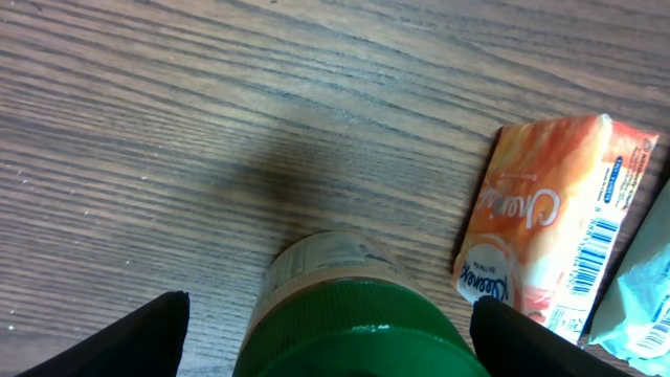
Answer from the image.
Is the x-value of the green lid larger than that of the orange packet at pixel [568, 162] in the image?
No
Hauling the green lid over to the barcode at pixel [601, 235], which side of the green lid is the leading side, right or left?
Right
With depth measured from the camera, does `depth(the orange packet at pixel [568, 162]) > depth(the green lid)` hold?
Yes
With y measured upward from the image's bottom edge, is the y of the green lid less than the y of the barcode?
Yes
